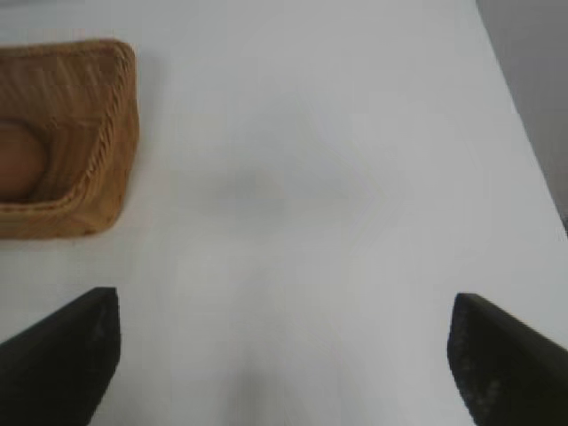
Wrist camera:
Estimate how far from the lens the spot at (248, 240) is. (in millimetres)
399mm.
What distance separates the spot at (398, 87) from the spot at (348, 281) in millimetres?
246mm.
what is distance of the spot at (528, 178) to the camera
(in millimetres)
422mm.
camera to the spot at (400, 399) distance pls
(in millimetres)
317mm.
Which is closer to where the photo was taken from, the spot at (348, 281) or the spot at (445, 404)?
The spot at (445, 404).
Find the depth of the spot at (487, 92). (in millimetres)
495mm.
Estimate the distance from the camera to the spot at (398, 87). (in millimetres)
506mm.
